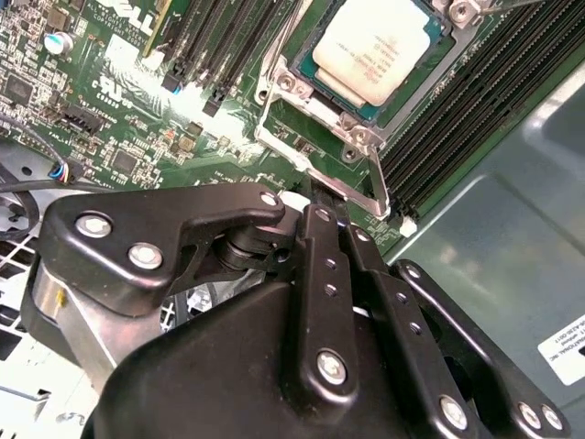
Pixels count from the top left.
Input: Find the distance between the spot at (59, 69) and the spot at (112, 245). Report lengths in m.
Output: It comes to 0.153 m.
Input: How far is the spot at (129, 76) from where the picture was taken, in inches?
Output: 6.9 in, roughly.
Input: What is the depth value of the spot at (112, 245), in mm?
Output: Close to 68 mm.
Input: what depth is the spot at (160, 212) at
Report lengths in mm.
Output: Approximately 84 mm.
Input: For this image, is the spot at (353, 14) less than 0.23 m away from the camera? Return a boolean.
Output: true
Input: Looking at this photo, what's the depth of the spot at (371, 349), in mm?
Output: 82 mm from the camera.
